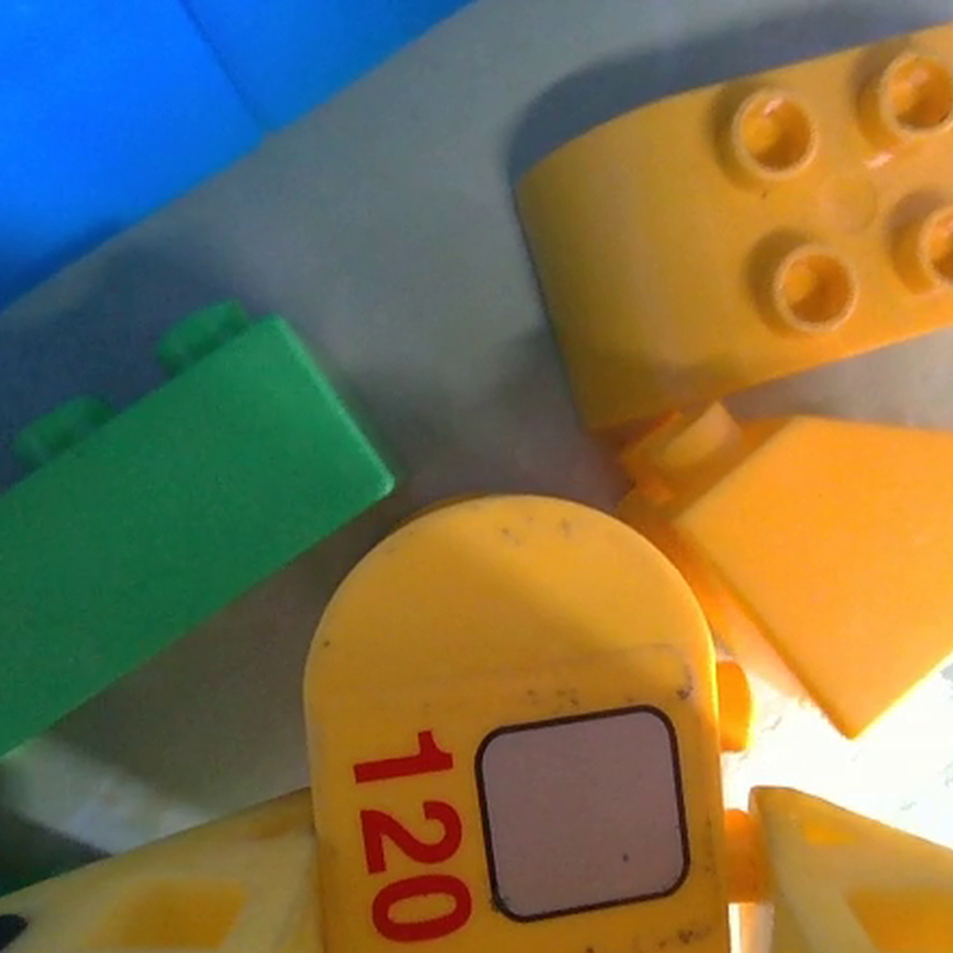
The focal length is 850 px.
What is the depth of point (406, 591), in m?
0.07
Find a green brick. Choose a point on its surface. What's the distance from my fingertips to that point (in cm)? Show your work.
Where the fingertips would meet: at (544, 781), depth: about 9.5 cm
Green brick: at (83, 583), depth: about 7.5 cm
Forward = object depth - fingertip depth = 7.5 - 9.5 = -2.0 cm
Right of the fingertips: about -4.1 cm
Down from the fingertips: about -2.4 cm
Straight-line distance = sqrt(forward^2 + right^2 + down^2) = sqrt((-2.0)^2 + (-4.1)^2 + (-2.4)^2) = 5.2 cm
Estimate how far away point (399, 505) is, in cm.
10.8
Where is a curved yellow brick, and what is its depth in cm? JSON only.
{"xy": [794, 216], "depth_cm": 8.9}
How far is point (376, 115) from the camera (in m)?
0.10
